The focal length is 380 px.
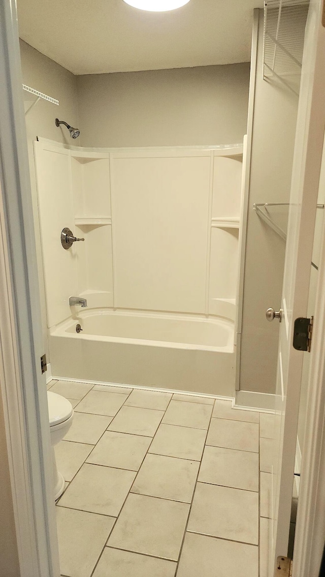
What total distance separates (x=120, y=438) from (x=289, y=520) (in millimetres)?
1390

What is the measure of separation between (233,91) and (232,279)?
5.00 ft

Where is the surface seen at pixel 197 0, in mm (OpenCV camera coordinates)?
(190, -1552, 2041)

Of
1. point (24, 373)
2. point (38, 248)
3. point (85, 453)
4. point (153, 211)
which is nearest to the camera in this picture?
point (24, 373)

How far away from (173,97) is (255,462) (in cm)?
280

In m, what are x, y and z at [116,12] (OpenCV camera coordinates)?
(-0.27, -1.59, 2.19)

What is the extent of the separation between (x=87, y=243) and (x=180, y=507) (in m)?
2.47

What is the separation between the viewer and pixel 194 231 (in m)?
3.36

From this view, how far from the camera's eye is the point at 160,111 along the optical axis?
10.5ft

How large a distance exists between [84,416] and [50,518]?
1.34 meters

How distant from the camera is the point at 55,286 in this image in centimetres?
311

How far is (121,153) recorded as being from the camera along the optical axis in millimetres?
3365

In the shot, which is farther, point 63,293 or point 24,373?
point 63,293

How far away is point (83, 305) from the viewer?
329cm

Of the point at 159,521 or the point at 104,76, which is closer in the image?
the point at 159,521

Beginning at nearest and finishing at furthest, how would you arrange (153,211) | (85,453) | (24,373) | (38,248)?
(24,373) < (85,453) < (38,248) < (153,211)

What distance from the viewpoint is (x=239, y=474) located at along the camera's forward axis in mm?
2020

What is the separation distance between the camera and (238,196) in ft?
10.5

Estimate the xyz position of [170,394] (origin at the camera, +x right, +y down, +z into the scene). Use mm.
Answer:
(63, 797, 2844)

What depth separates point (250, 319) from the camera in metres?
2.56

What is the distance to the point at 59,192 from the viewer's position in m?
3.11

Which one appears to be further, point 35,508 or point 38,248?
point 38,248

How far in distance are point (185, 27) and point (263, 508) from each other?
2749mm
